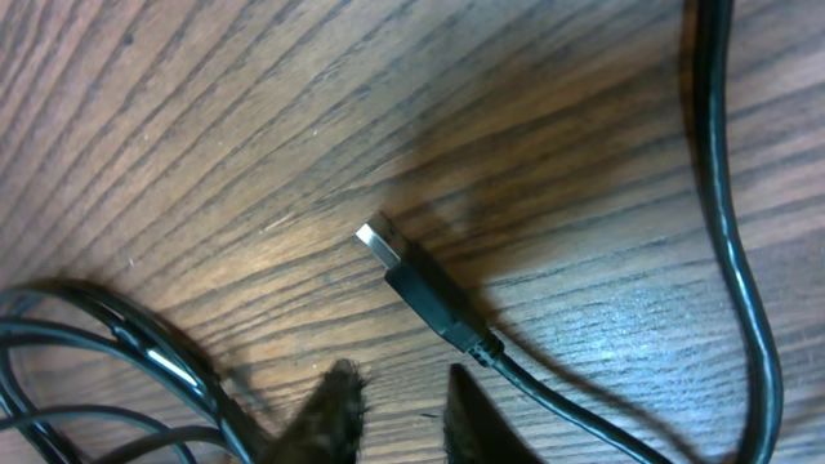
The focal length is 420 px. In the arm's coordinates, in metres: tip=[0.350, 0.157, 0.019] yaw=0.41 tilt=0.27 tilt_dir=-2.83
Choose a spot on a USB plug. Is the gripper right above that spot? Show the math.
USB plug: at (426, 290)
Where the gripper would land: (426, 337)
Offset right in the image: about 0.000 m
Offset up in the image: about 0.014 m
Image right, in the arm's axes = (cos(yaw), sin(yaw)) = (cos(0.41), sin(0.41)) = (0.917, 0.399)
Image up, in the arm's axes = (-sin(yaw), cos(yaw)) = (-0.399, 0.917)
Move = offset right * image right + offset up * image up = 0.000 * (0.917, 0.399) + 0.014 * (-0.399, 0.917) = (-0.006, 0.013) m
Target = tip + move = (0.350, 0.157) + (-0.006, 0.013) = (0.344, 0.170) m
Length of the move = sqrt((-0.006)^2 + 0.013^2) = 0.014 m
Lined up (within 0.02 m)? 0.014 < 0.02, so yes
